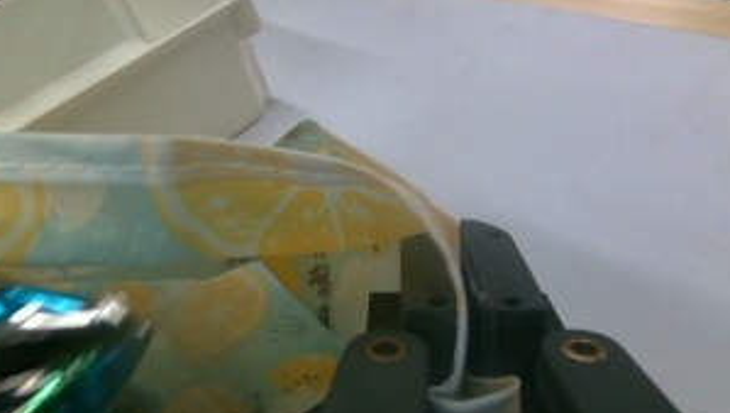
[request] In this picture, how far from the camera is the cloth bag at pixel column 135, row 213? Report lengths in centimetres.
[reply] Approximately 9.2 centimetres.
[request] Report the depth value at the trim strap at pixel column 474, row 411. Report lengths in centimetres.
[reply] Approximately 7.3 centimetres.
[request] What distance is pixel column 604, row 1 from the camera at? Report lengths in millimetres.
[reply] Approximately 369 millimetres.
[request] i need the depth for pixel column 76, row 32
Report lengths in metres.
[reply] Approximately 0.527 metres.
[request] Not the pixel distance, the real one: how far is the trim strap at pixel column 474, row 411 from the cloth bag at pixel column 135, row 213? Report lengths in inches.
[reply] Approximately 2.5 inches.
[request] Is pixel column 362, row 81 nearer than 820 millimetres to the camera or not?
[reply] Yes.
